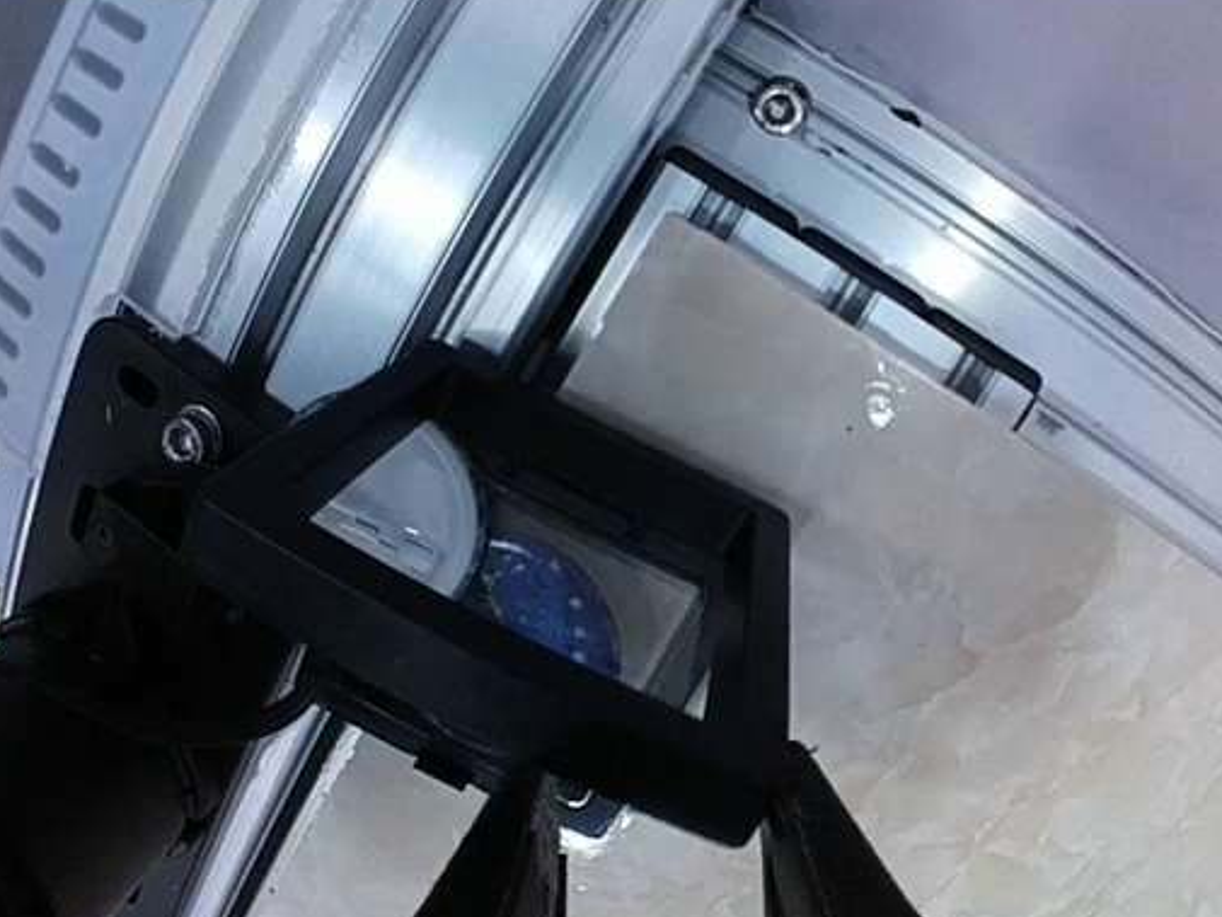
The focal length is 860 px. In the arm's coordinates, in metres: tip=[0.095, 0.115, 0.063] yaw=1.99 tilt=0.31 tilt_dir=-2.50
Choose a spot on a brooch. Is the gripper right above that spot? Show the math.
Brooch: pixel (550, 598)
Spot straight below the gripper: (677, 601)
Error right in the image ≈ -0.022 m
Error up in the image ≈ 0.002 m
Image right, in the arm's axes = (cos(yaw), sin(yaw)) = (cos(1.99), sin(1.99)) = (-0.407, 0.913)
Image up, in the arm's axes = (-sin(yaw), cos(yaw)) = (-0.913, -0.407)
Move = error right * image right + error up * image up = -0.022 * (-0.407, 0.913) + 0.002 * (-0.913, -0.407) = (0.007, -0.021) m
Goal = tip + move = (0.095, 0.115) + (0.007, -0.021) = (0.102, 0.094) m
Length of the move = sqrt(0.007^2 + (-0.021)^2) = 0.022 m
Lined up (within 0.02 m)? 0.022 >= 0.02, so no
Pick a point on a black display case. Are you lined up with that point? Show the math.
Black display case: pixel (453, 656)
Spot straight below the gripper: (677, 601)
Error right in the image ≈ -0.019 m
Error up in the image ≈ 0.024 m (measured in the arm's xy plane; from this camera angle, the point appears below the landing spot)
Image right, in the arm's axes = (cos(yaw), sin(yaw)) = (cos(1.99), sin(1.99)) = (-0.407, 0.913)
Image up, in the arm's axes = (-sin(yaw), cos(yaw)) = (-0.913, -0.407)
Move = error right * image right + error up * image up = -0.019 * (-0.407, 0.913) + 0.024 * (-0.913, -0.407) = (-0.014, -0.027) m
Goal = tip + move = (0.095, 0.115) + (-0.014, -0.027) = (0.081, 0.088) m
Length of the move = sqrt((-0.014)^2 + (-0.027)^2) = 0.030 m
Lined up (within 0.02 m)? 0.030 >= 0.02, so no
